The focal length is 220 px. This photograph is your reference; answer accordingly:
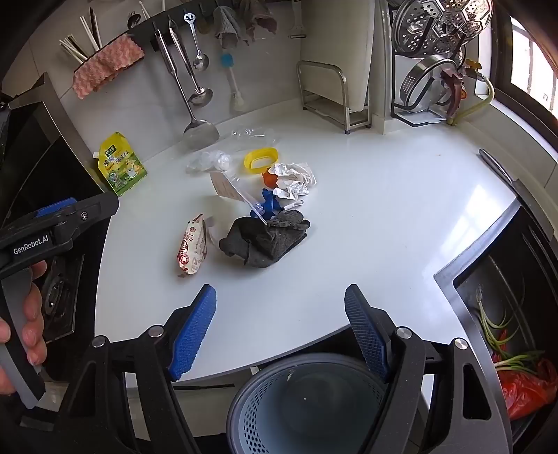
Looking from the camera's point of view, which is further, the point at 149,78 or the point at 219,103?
the point at 219,103

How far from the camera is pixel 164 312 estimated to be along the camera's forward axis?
0.281 metres

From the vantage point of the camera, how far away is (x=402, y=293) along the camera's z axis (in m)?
0.233

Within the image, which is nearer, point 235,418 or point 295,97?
point 235,418

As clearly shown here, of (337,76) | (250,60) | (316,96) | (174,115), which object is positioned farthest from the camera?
(316,96)

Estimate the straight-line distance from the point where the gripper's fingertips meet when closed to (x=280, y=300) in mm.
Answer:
141

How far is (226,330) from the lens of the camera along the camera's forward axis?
9.90 inches

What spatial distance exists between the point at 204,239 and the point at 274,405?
1.296ft

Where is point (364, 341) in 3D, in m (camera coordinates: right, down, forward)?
(0.038, 0.047, 0.083)

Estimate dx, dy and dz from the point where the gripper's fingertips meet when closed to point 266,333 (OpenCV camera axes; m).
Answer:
(-0.018, 0.080, 0.113)

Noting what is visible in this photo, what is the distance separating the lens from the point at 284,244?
28.3 centimetres

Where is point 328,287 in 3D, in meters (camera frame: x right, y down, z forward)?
(0.060, 0.063, 0.261)

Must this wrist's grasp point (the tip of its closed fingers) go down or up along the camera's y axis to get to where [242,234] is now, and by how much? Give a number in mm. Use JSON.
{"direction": "up", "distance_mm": 40}

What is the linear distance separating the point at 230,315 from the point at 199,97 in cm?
50.1

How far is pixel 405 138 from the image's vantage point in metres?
0.415

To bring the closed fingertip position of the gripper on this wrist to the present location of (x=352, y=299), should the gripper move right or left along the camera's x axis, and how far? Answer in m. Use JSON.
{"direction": "right", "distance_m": 0.036}

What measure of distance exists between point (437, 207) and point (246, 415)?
476 millimetres

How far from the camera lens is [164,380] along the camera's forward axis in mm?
50

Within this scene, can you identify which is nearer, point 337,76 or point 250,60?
point 337,76

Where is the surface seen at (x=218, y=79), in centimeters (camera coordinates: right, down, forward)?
(-16.9, -42.9, 44.7)

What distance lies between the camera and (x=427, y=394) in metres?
0.152

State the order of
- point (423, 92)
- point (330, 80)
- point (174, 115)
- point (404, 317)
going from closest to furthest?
point (404, 317) < point (423, 92) < point (330, 80) < point (174, 115)

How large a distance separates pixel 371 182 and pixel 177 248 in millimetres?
366

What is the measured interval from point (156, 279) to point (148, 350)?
0.307m

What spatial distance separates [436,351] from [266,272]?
0.242 metres

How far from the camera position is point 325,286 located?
26.2 centimetres

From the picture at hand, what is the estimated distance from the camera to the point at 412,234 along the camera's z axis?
0.276 metres
